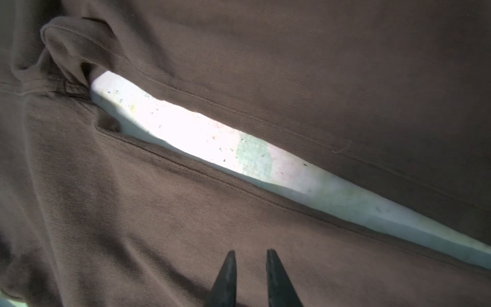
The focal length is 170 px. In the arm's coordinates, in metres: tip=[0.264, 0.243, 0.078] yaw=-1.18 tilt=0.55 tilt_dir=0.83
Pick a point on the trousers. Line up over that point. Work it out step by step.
Trousers: pixel (159, 199)
Where the gripper would land: (263, 218)
Error right in the picture ≈ -0.104 m
Error up in the picture ≈ 0.013 m
Picture right, in the arm's axes = (cos(yaw), sin(yaw)) = (cos(-1.18), sin(-1.18)) = (0.381, -0.925)
Picture up, in the arm's axes = (-sin(yaw), cos(yaw)) = (0.925, 0.381)
Move = error right × picture right + error up × picture up = -0.104 × (0.381, -0.925) + 0.013 × (0.925, 0.381) = (-0.028, 0.101) m
Goal = tip + move = (0.264, 0.243) + (-0.028, 0.101) = (0.236, 0.344) m
Distance to move = √((-0.028)² + 0.101²) = 0.105 m
Lined up to begin with (within 0.02 m)? 0.105 ≥ 0.02, so no
